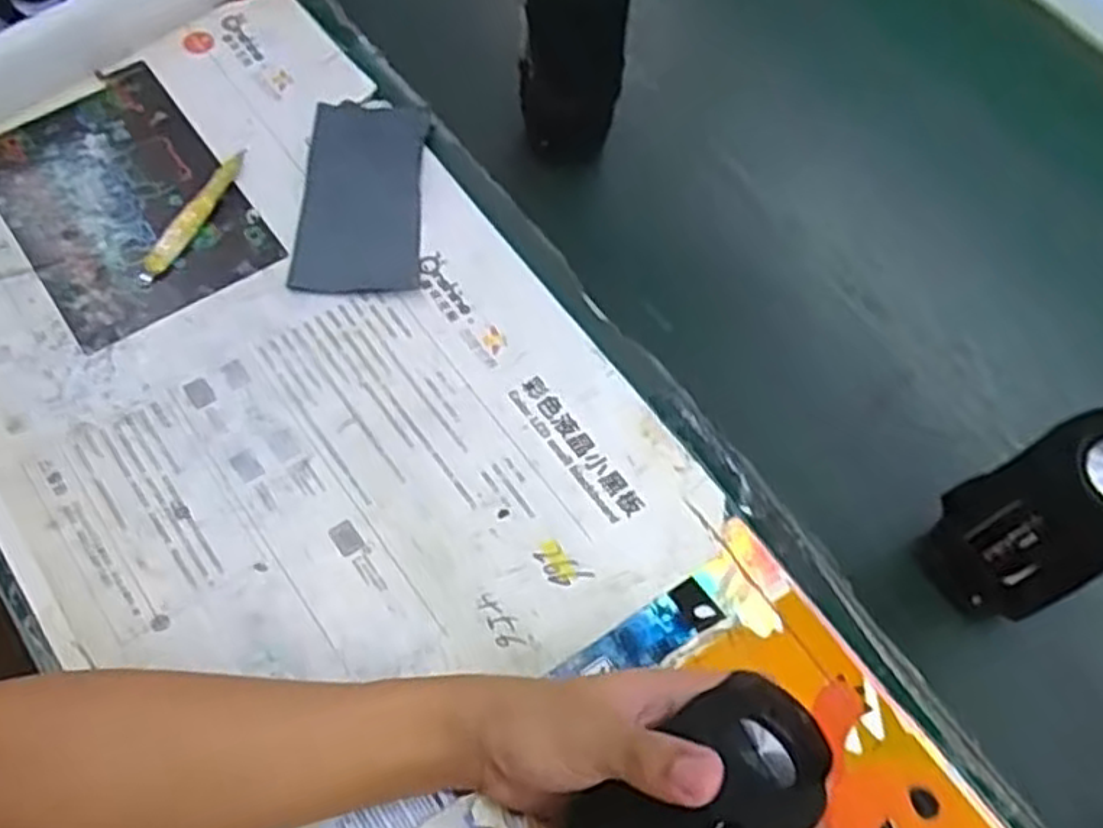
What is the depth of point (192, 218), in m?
0.593
